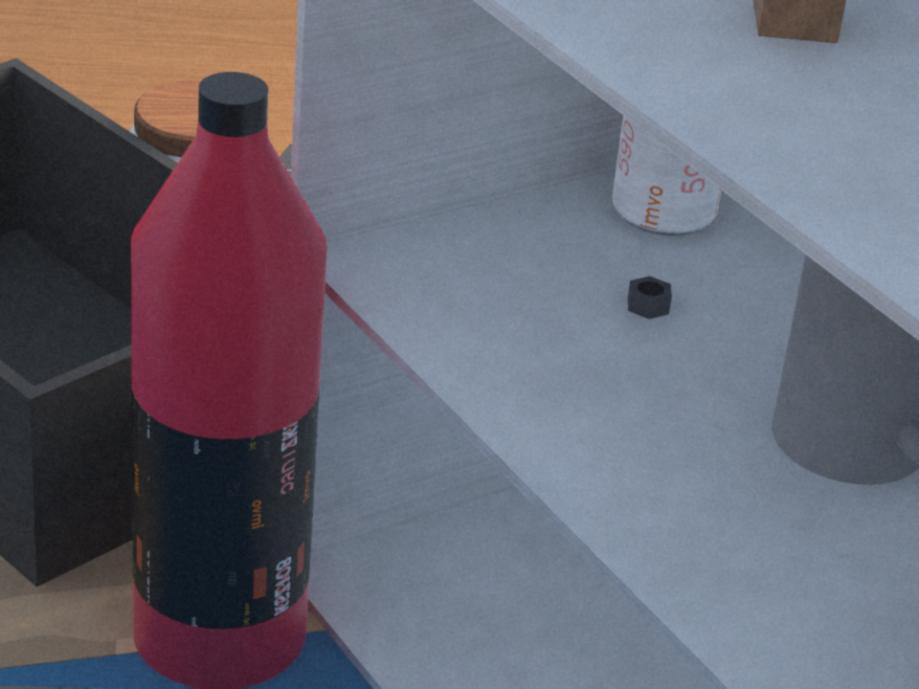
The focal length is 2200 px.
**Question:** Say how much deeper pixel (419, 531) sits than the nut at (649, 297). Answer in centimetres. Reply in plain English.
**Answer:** Around 17.0 cm deeper.

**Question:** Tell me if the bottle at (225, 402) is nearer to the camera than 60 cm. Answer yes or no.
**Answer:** No.

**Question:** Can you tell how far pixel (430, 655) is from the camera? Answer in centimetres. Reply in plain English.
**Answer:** Somewhere near 111.2 cm.

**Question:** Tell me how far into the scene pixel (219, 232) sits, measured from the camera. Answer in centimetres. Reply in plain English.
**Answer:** Close to 95.4 cm.

